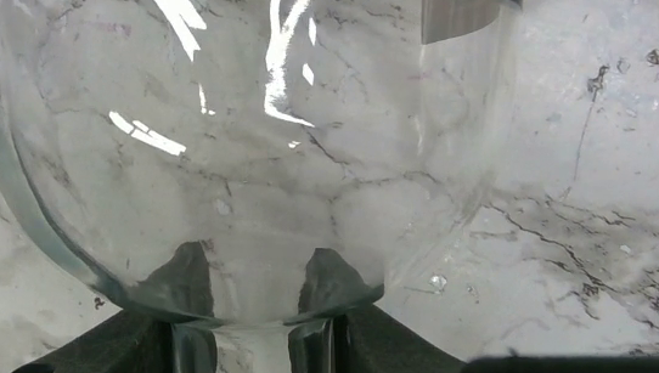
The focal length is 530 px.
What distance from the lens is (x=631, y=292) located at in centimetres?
19.1

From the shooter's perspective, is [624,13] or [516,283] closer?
[624,13]

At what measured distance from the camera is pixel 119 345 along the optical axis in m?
0.08

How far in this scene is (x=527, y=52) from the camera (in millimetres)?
174

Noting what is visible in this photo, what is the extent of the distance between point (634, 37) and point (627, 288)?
84 mm

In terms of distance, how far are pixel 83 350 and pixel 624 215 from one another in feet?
0.57

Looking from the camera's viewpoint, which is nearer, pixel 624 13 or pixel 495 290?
pixel 624 13

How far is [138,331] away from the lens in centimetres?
8.9

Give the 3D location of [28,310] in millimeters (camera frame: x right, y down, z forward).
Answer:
(-125, 51, 206)

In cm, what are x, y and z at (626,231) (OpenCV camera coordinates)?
(9.9, 1.5, 18.6)

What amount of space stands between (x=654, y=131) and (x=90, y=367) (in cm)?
17.9

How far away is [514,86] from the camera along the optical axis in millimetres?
176

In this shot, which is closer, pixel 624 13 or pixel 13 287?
pixel 624 13

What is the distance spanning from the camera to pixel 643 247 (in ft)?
0.61

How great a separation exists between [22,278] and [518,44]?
0.668ft

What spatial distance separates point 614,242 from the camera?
0.615 feet

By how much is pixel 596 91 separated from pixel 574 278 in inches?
2.53

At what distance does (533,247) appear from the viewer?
18.9 cm

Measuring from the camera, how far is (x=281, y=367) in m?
0.20

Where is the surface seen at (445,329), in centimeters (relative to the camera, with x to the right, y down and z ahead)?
(4.2, 5.3, 19.8)

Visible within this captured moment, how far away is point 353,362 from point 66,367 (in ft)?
0.14
